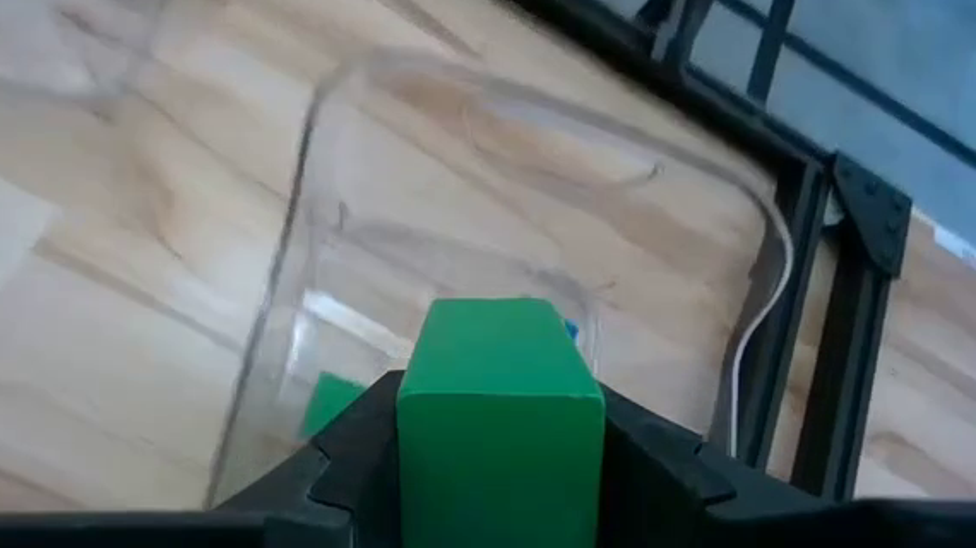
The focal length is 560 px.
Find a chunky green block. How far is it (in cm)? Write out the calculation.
Location: (499, 394)
Edges: (397, 430), (602, 437)
Span in pixels = √((602 − 397)² + (437 − 430)²) = 205 px
Real span ≈ 3.0 cm
Depth = focal length × real span / span in pixels = 560 × 3.0 / 205 = 8.2 cm
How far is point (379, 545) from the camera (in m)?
0.075
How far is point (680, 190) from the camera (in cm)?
32.7
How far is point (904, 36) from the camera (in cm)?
187.6
